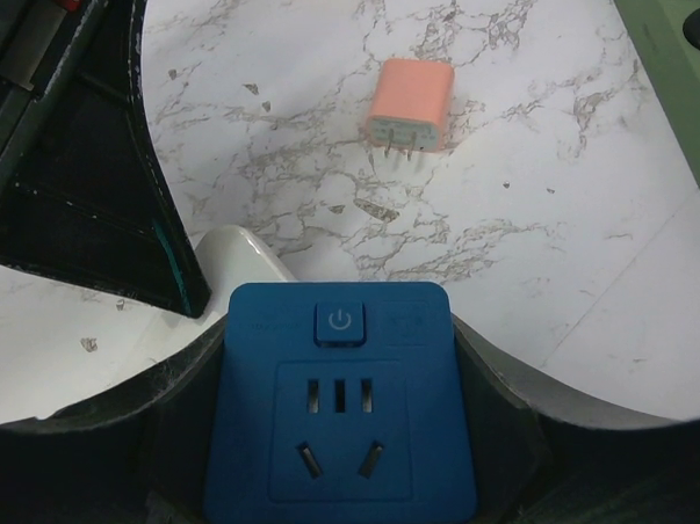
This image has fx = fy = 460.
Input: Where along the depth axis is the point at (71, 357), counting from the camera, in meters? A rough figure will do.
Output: 0.24 m
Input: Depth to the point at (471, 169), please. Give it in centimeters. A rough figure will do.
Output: 25 cm
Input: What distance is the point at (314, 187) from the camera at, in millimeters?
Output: 260 mm
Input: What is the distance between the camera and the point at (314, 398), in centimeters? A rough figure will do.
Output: 11 cm
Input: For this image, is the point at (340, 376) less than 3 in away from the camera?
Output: no
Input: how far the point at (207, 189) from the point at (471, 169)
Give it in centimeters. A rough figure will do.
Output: 15 cm
